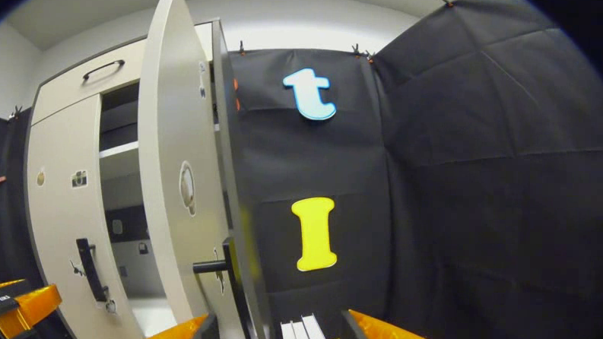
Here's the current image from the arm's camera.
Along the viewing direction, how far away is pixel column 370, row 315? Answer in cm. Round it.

45 centimeters

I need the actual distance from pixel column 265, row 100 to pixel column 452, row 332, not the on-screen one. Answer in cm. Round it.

61 centimeters

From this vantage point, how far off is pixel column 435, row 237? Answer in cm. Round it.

37 centimeters

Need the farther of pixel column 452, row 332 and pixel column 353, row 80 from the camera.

pixel column 353, row 80

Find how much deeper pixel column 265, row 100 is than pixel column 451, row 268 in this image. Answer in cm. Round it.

15 centimeters

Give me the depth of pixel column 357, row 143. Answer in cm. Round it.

50 centimeters

